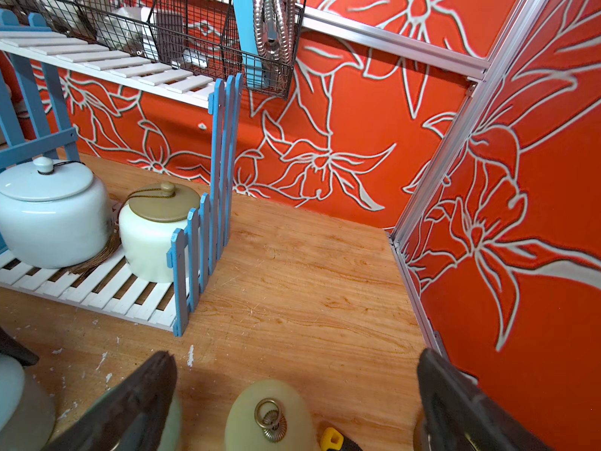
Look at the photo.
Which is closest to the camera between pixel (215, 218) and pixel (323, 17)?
pixel (215, 218)
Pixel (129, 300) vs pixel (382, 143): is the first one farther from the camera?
no
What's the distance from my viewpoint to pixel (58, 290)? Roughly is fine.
34 cm
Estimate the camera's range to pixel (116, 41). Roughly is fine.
42 cm
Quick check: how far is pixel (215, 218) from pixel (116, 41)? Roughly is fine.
35 cm
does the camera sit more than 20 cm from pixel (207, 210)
yes
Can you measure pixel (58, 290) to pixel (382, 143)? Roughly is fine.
65 cm
